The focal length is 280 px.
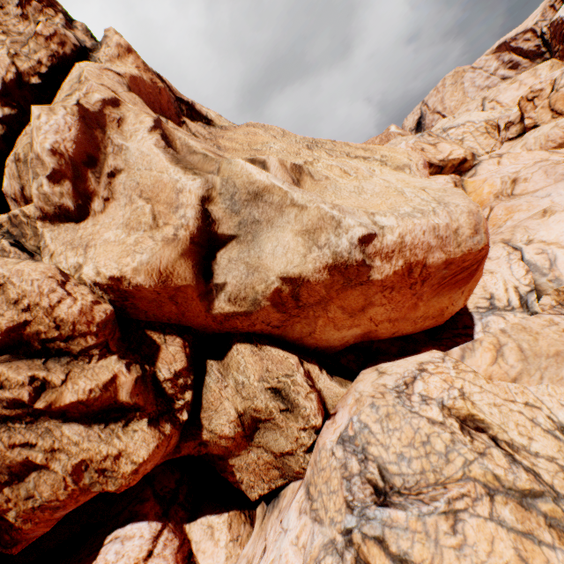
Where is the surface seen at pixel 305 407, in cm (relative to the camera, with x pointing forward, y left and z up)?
(766, -63, -341)

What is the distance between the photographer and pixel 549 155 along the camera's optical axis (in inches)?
612

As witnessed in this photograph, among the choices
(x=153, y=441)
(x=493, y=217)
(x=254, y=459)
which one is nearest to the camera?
(x=153, y=441)

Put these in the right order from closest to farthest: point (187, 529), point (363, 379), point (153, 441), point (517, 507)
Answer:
point (517, 507)
point (153, 441)
point (363, 379)
point (187, 529)

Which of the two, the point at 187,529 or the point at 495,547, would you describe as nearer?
the point at 495,547

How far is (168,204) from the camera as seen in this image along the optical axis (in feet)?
21.5

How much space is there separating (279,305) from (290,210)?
231 cm

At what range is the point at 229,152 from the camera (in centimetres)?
1240

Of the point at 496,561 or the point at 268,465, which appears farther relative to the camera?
the point at 268,465

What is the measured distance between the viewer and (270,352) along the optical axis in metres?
8.45

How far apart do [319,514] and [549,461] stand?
496cm

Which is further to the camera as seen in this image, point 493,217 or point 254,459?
point 493,217

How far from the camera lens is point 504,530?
4926 millimetres

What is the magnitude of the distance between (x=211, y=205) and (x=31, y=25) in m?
11.9

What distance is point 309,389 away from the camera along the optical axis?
8.00 metres

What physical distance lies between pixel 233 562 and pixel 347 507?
21.9 ft

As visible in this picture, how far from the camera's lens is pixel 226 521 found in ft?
32.6

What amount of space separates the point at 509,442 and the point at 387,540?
334 centimetres

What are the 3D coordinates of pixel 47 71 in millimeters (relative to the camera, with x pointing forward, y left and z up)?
(9703, 8081, 7232)

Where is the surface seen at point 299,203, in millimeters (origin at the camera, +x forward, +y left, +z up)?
(6016, -367, 1682)

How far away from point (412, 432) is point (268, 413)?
3.76 metres

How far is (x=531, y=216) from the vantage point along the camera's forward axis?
1094cm

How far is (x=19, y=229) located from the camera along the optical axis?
7.94 metres
